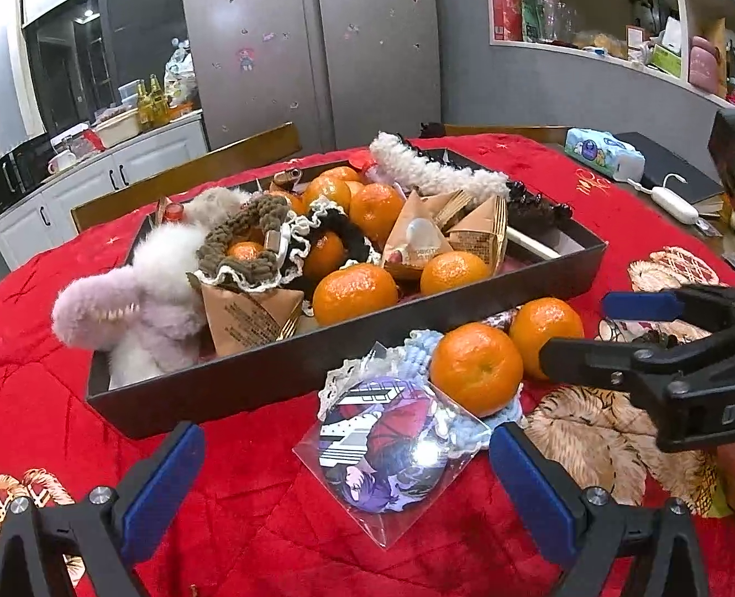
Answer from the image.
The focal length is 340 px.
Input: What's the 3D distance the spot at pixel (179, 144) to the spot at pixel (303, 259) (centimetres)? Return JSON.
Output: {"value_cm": 149.2}
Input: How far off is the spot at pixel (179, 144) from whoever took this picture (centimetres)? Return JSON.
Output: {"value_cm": 124.6}
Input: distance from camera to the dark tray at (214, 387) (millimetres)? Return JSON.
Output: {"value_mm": 133}
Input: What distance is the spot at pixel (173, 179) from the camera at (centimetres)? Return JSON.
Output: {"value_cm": 57.1}
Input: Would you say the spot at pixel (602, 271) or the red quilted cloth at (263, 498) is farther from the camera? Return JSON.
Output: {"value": "spot at pixel (602, 271)"}
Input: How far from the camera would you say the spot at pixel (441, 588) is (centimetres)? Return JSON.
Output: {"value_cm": 8.8}
